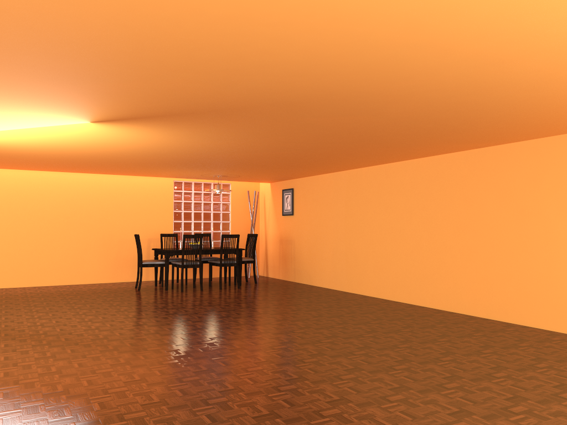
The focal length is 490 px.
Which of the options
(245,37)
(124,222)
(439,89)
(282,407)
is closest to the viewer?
(245,37)

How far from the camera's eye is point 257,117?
3633 millimetres

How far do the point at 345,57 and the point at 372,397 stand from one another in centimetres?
175

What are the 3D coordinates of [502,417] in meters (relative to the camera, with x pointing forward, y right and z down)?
(2.33, 1.04, 0.97)

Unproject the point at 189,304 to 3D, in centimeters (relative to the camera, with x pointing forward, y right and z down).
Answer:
(573, -110, 108)

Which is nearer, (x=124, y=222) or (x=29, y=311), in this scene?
(x=29, y=311)

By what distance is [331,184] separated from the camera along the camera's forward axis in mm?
7277

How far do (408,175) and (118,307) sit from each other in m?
3.69

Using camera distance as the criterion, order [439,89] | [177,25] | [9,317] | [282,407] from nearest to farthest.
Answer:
[177,25] < [282,407] < [439,89] < [9,317]

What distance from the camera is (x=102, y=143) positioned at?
475 cm

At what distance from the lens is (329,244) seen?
23.9 feet

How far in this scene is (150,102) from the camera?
3206 millimetres

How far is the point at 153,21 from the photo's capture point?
1.94 m

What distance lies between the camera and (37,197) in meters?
7.46

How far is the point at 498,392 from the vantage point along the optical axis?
2687 mm

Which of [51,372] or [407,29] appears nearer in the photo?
[407,29]

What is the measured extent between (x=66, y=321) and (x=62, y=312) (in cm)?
58

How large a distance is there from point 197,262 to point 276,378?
4.27 meters

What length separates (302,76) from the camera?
265 cm

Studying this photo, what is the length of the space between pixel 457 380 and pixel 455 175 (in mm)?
2865

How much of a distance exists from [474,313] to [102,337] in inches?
141

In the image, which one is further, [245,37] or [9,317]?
[9,317]

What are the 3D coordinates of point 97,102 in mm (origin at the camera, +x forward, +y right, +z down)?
(3195, -1212, -719)
